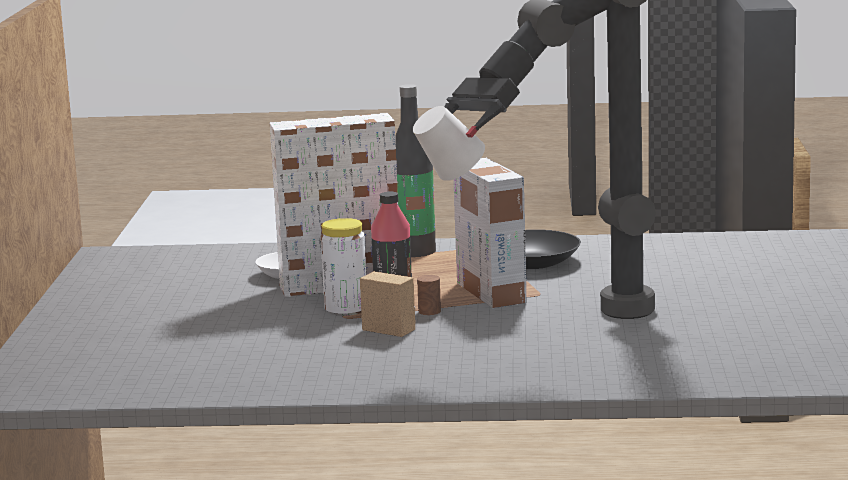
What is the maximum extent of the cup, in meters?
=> approx. 0.11 metres
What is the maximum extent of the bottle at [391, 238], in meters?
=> approx. 0.13 metres
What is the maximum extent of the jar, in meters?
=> approx. 0.16 metres
